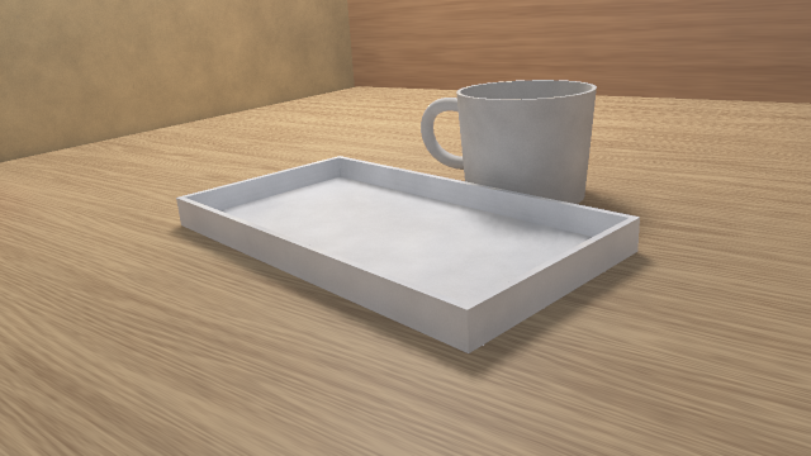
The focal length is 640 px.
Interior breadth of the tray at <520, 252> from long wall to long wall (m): 0.133
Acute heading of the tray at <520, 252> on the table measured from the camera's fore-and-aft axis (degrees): 43
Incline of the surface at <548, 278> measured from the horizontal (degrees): 90
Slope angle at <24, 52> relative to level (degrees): 90
